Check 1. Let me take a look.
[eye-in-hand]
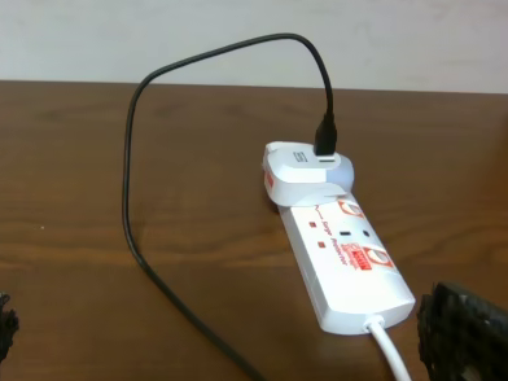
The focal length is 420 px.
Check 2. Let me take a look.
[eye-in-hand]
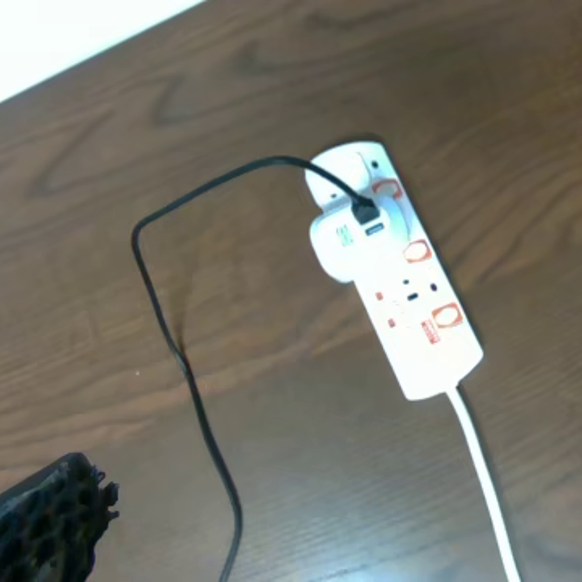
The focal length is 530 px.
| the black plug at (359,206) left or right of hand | right |
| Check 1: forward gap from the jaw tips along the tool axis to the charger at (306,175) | 0.236 meters |
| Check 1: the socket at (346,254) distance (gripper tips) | 0.229 meters |
